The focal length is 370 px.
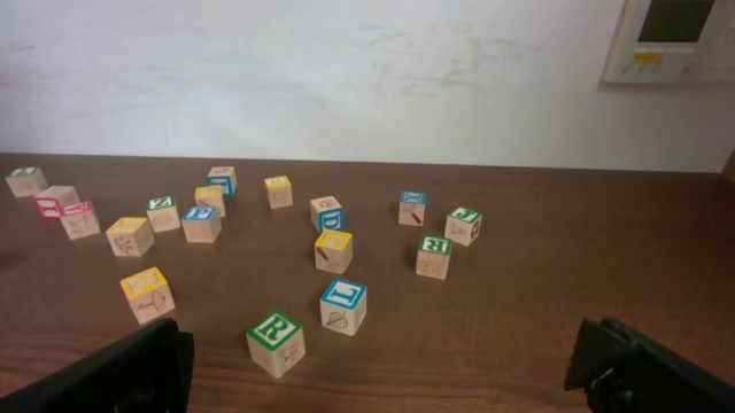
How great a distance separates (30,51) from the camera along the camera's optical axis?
578 millimetres

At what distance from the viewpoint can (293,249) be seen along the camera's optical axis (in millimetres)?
422

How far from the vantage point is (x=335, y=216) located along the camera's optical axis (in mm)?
442

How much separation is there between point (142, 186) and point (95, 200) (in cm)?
6.2

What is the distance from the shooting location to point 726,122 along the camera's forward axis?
2.022 ft

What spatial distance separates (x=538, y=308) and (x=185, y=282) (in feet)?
1.11

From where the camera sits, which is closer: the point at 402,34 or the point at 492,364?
the point at 492,364

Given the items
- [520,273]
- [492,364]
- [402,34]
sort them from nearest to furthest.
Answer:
[492,364]
[520,273]
[402,34]

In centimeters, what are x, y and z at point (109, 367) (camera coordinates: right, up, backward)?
(-4.4, -2.8, -6.4)

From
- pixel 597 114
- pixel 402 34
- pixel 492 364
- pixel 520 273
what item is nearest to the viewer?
pixel 492 364

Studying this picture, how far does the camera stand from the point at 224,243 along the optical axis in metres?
0.43

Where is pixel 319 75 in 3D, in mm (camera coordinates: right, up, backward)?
(-70, 206, -587)

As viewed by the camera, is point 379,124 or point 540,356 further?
point 379,124

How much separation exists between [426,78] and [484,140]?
147mm

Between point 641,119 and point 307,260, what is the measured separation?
60.1cm

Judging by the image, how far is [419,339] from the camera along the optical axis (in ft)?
1.01

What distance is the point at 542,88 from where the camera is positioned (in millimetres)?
594

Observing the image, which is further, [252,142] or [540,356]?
[252,142]

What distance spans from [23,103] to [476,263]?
0.76 m

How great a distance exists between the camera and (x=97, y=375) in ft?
0.20

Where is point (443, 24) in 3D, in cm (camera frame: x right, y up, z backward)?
(11.8, 26.9, -55.0)

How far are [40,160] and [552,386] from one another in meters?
0.81

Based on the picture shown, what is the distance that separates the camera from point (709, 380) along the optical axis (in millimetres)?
61
